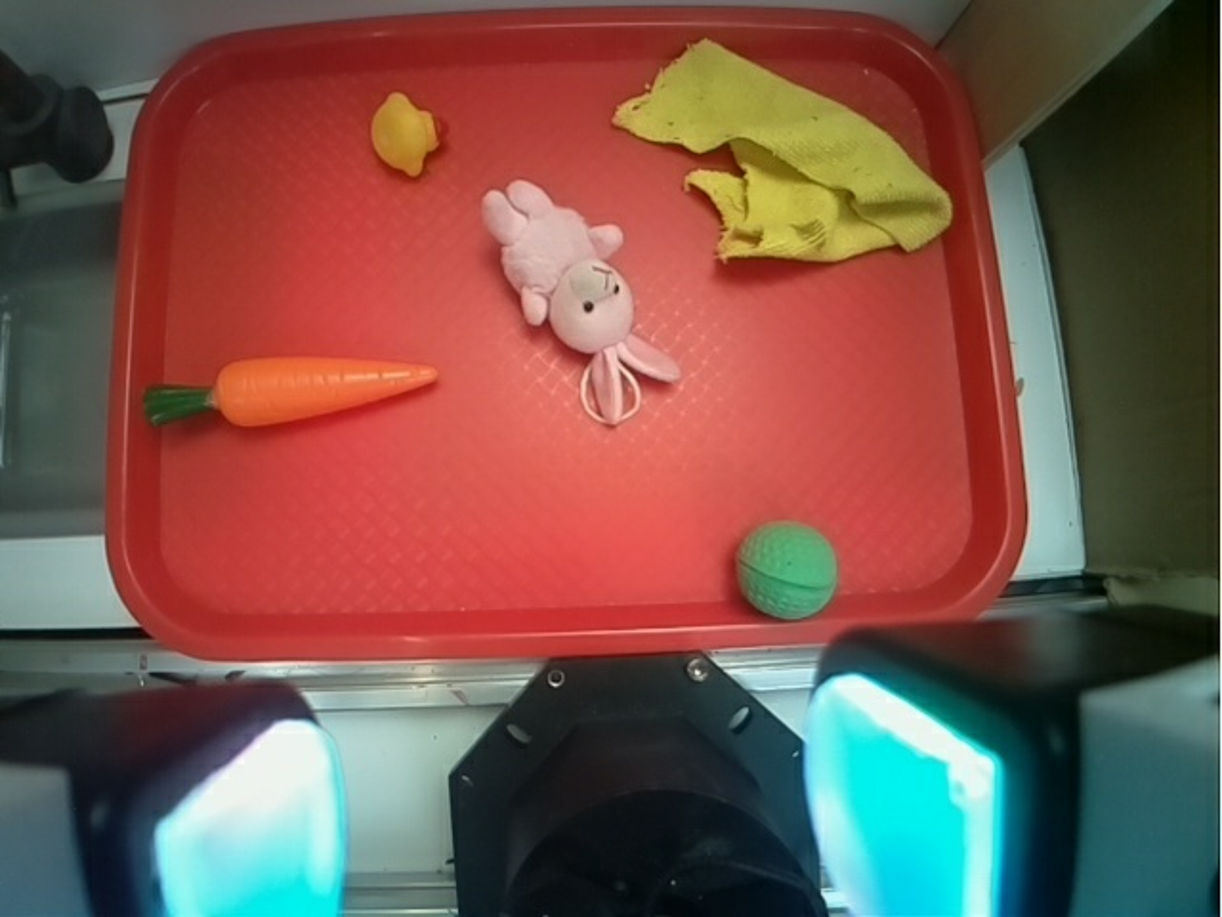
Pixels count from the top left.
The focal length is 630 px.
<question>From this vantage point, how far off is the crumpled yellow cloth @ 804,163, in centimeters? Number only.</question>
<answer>28.1</answer>
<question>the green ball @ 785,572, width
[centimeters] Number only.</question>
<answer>4.0</answer>
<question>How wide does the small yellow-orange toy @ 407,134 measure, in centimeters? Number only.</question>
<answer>3.0</answer>
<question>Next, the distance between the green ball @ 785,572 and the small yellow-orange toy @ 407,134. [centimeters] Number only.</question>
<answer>25.3</answer>
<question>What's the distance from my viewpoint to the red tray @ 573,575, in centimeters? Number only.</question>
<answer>27.9</answer>
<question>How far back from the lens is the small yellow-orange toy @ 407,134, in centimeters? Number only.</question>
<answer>27.7</answer>
